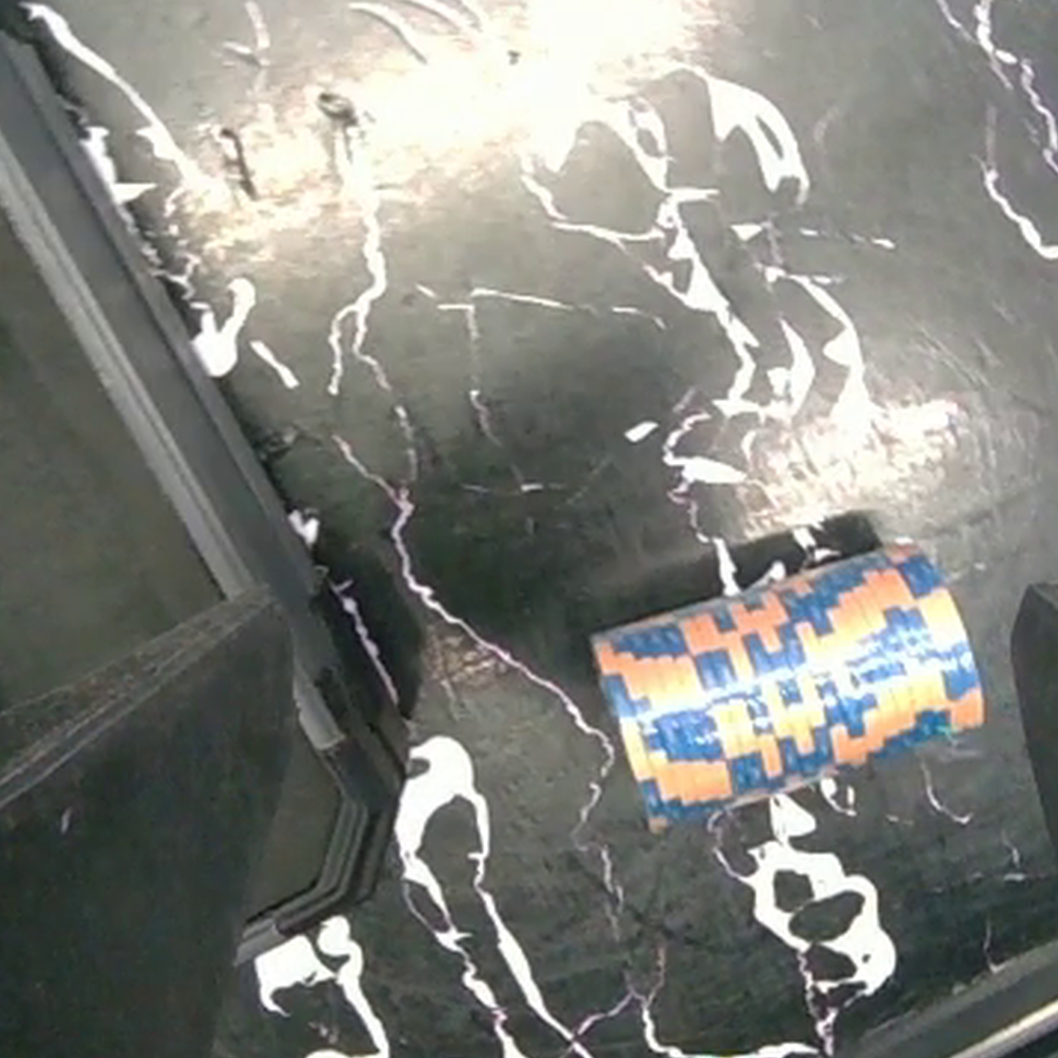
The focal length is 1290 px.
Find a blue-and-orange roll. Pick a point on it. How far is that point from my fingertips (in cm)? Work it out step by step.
Where the fingertips would meet: pixel (658, 616), depth ≈ 14.9 cm
Blue-and-orange roll: pixel (789, 683), depth ≈ 23.6 cm
Ahead = object depth - fingertip depth = 23.6 - 14.9 = 8.7 cm
Right of the fingertips ≈ 2.3 cm
Down from the fingertips ≈ 2.3 cm
Total distance = √(ahead² + right² + down²) = √(8.7² + 2.3² + 2.3²) = 9.3 cm
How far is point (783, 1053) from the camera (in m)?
0.289
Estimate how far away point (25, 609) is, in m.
0.223
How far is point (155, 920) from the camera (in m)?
0.106
